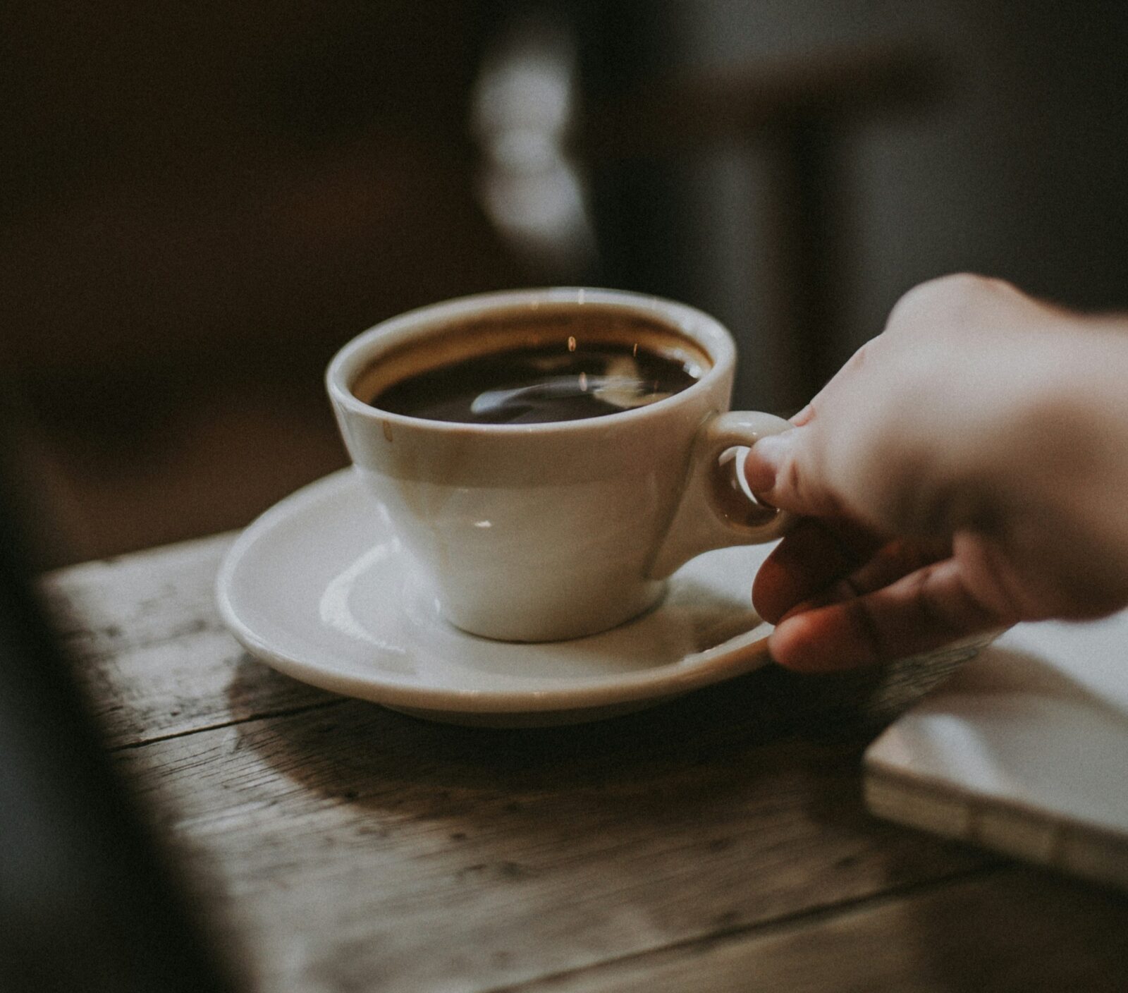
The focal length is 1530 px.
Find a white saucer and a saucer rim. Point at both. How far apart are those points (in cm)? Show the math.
White saucer: pixel (437, 668), depth ≈ 34.9 cm
Saucer rim: pixel (449, 697), depth ≈ 31.8 cm
Gap in the image plane ≈ 0.6 cm
Depth gap = 34.9 - 31.8 = 3.1 cm
Total distance = √(gap in the image plane² + depth gap²) = √(0.6² + 3.1²) = 3.2 cm
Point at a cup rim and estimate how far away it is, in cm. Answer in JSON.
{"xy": [515, 300], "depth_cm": 41.5}
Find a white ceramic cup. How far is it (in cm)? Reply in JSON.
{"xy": [553, 477], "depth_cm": 33.5}
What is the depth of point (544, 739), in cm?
33.6
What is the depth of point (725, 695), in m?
0.346
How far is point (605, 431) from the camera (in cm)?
33.4
